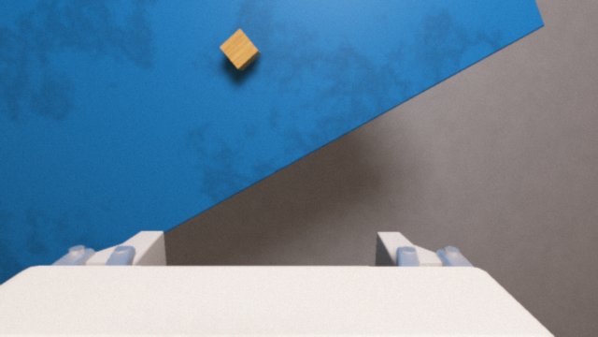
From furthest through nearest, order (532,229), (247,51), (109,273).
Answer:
(532,229), (247,51), (109,273)

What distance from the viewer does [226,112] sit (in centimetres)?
43.4

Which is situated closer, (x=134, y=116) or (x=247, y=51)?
(x=247, y=51)

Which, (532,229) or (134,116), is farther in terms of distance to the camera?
(532,229)

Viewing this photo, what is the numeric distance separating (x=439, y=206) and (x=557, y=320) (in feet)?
2.344

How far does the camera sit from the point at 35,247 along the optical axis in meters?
0.475

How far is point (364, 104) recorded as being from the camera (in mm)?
432

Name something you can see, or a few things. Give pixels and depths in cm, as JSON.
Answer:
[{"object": "cube", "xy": [240, 50], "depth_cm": 38.7}]

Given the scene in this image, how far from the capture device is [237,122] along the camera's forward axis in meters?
0.437

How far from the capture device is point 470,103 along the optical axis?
1158 mm

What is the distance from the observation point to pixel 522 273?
1303mm

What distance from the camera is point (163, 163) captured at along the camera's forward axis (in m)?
0.449

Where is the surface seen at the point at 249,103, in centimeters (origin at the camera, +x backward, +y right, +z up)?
(-43.1, -6.4, 8.4)

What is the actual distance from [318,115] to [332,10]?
0.419ft

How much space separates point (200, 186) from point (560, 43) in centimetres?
128.6

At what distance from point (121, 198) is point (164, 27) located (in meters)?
0.235

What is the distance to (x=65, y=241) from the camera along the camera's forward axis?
47.3cm

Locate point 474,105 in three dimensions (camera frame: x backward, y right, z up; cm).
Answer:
(-116.0, 61.1, 22.0)
